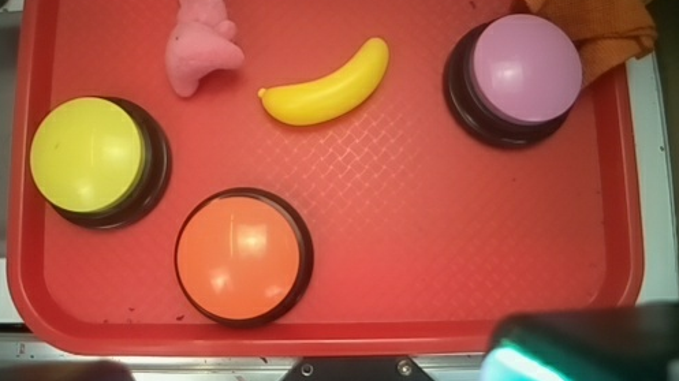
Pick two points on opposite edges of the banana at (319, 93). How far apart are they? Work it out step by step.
Actual span: about 8.4 cm
Edges: (271, 116), (388, 62)
Span in pixels = sqrt((388 - 271)^2 + (116 - 62)^2) = 129 px
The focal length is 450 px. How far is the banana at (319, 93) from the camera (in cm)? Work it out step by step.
Depth = focal length * actual span / span in pixels = 450 * 8.4 / 129 = 29.3 cm
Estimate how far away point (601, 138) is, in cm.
29.9
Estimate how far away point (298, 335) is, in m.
0.28
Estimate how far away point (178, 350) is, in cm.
27.8
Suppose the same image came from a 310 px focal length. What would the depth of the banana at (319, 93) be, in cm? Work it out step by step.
Depth = focal length * actual span / span in pixels = 310 * 8.4 / 129 = 20.2 cm
